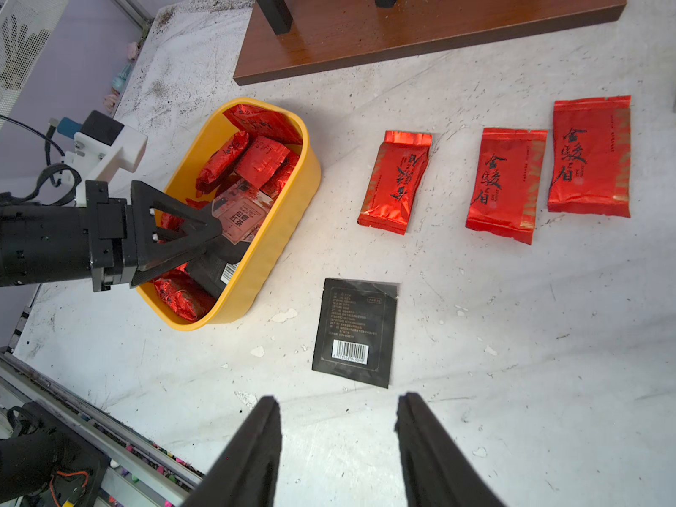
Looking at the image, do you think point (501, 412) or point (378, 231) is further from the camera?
point (378, 231)

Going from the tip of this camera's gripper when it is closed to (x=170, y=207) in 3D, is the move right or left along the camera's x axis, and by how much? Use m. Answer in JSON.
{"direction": "left", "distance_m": 0.148}

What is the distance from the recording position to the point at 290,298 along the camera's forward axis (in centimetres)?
32.3

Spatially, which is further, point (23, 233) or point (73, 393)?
point (73, 393)

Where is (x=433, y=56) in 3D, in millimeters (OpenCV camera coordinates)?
(115, -221, 338)

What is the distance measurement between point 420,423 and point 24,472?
1.654ft

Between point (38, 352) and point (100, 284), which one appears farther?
point (38, 352)

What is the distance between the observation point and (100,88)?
605 mm

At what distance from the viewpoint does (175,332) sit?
1.207 feet

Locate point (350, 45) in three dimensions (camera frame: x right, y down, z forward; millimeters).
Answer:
(16, -255, 370)

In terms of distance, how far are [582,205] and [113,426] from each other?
569mm

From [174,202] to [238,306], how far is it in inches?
4.60

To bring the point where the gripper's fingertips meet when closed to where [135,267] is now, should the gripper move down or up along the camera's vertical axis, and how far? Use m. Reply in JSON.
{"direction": "up", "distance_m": 0.039}

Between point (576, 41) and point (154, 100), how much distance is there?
0.65 m

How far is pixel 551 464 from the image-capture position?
0.21 metres

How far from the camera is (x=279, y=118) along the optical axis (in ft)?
1.01

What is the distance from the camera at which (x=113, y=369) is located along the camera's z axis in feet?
1.27

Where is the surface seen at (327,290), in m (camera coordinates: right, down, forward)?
(-0.012, 0.037, 0.307)

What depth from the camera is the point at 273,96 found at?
16.43 inches

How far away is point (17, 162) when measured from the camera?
513 millimetres

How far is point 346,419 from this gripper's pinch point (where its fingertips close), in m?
0.20

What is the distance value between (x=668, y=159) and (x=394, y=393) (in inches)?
11.55

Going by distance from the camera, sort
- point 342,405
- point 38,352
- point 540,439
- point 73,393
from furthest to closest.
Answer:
point 38,352
point 73,393
point 342,405
point 540,439

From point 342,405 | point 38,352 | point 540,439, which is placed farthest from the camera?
point 38,352

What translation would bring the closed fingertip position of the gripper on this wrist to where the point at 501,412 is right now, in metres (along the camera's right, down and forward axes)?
(0.131, 0.070, 0.135)

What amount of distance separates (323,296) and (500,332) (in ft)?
0.55

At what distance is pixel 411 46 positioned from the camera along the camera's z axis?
0.34 m
